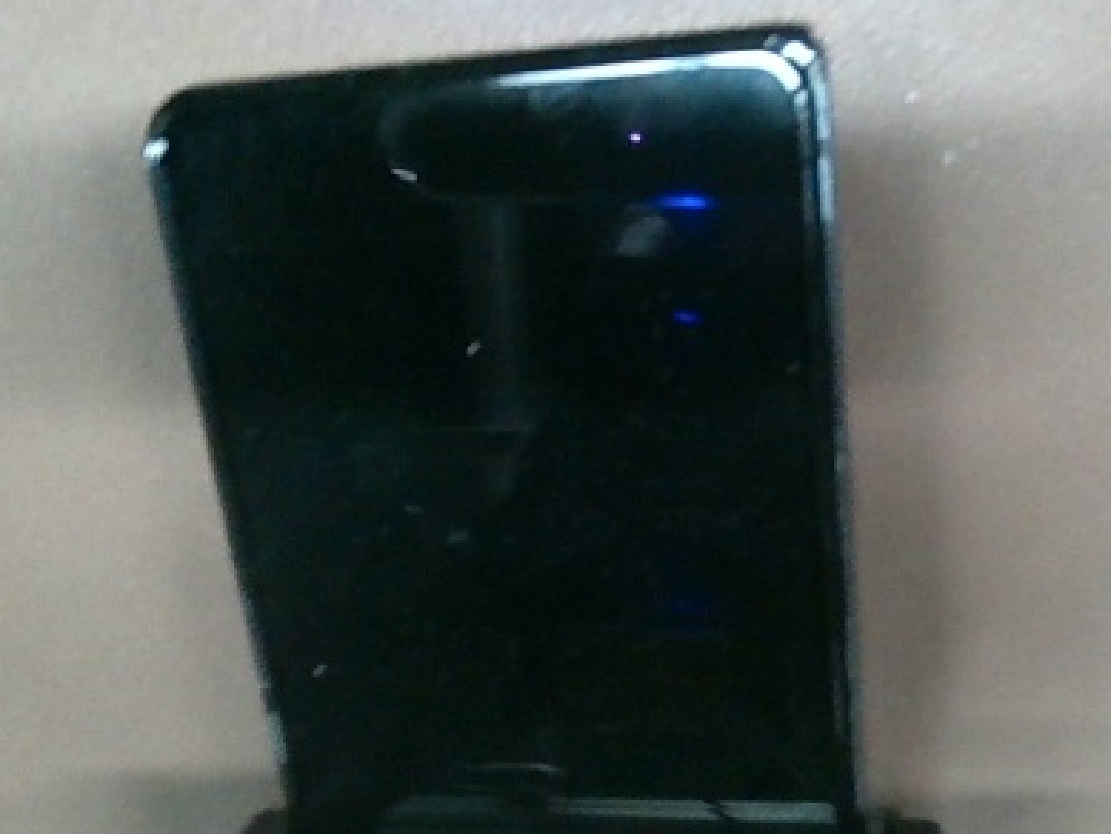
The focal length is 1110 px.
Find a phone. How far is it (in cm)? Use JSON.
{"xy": [506, 304], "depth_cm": 11.7}
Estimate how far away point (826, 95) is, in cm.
11.1
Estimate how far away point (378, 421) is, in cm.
12.1
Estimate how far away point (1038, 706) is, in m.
0.14
